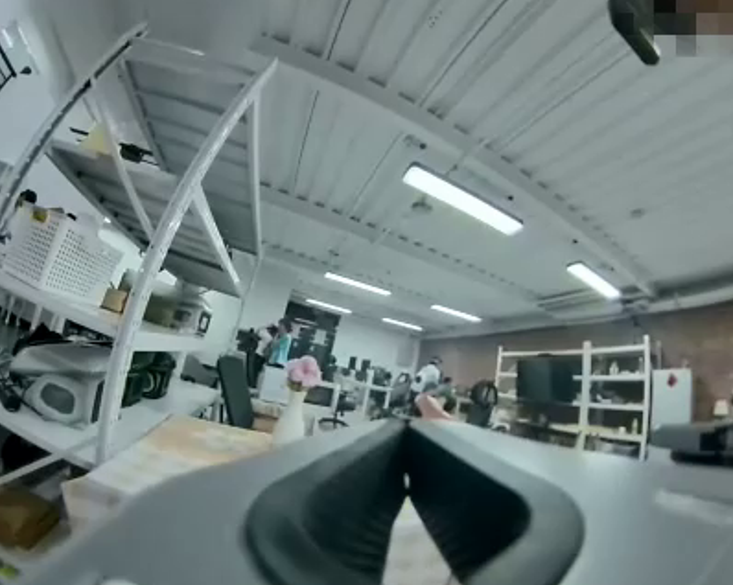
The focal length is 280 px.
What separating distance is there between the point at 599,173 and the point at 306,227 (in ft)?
12.270

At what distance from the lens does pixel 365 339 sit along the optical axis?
20.243 feet

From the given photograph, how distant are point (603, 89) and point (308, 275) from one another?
525.1 cm

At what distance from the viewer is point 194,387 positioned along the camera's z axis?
2.126 m

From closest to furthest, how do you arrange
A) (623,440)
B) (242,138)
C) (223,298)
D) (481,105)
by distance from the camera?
(242,138)
(481,105)
(623,440)
(223,298)

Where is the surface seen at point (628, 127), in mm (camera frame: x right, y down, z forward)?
(1844, -1191, 1278)

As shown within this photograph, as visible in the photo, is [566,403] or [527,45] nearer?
[527,45]

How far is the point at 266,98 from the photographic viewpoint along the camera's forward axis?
6.524 ft

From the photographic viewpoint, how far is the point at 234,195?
1.561m

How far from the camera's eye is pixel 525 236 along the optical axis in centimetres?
301.2

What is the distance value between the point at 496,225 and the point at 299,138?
2024mm

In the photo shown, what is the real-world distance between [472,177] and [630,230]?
198.7 cm

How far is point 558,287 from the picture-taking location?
4.090 metres

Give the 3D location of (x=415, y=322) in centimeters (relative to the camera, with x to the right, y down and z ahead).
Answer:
(104.9, 66.3, 590.2)

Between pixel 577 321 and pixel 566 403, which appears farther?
pixel 577 321

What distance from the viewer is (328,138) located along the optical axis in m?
2.336

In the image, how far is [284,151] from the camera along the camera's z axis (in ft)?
8.589

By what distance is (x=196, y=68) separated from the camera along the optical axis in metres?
0.756

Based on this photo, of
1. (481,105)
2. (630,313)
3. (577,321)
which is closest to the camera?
(481,105)

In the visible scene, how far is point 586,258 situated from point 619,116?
7.523ft

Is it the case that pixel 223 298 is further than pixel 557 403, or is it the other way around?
pixel 223 298

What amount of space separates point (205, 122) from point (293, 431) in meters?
1.272

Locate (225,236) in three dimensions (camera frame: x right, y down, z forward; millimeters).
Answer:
(-1207, -470, 2245)
